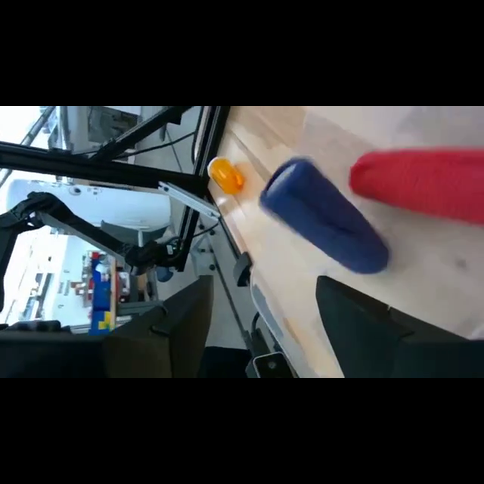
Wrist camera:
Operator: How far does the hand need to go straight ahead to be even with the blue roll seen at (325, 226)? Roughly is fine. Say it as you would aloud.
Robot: Seven centimetres
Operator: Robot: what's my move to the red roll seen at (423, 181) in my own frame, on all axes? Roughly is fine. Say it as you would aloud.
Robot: Right nine centimetres; up four centimetres; forward five centimetres
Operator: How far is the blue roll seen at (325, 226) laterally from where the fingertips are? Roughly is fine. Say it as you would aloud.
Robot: Right five centimetres
